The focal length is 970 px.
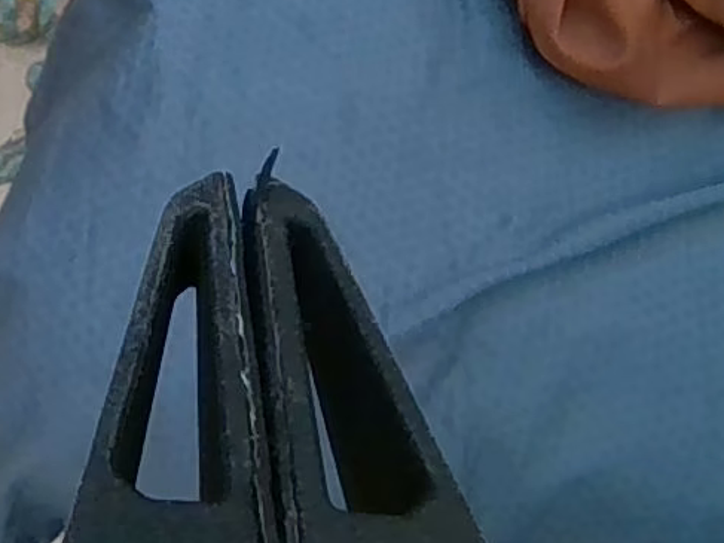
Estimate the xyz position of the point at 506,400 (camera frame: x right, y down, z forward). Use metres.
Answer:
(0.051, 0.048, 0.383)

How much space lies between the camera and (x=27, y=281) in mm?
389

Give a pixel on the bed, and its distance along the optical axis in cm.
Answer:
[689, 362], 40.1 cm

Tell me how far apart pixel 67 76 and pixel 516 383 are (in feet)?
0.743

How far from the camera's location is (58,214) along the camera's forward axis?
0.380m

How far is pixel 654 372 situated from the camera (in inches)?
15.61

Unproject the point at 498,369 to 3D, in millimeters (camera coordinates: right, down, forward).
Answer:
(48, 37, 385)

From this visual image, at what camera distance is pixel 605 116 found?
0.438 meters

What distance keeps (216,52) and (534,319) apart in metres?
0.166

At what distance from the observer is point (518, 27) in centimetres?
45.3

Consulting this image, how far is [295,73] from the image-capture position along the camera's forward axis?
40.5 cm

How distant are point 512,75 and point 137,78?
0.526 feet

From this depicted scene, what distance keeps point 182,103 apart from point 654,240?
0.643ft

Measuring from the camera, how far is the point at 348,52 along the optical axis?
41.4 centimetres

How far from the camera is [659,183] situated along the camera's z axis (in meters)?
0.429
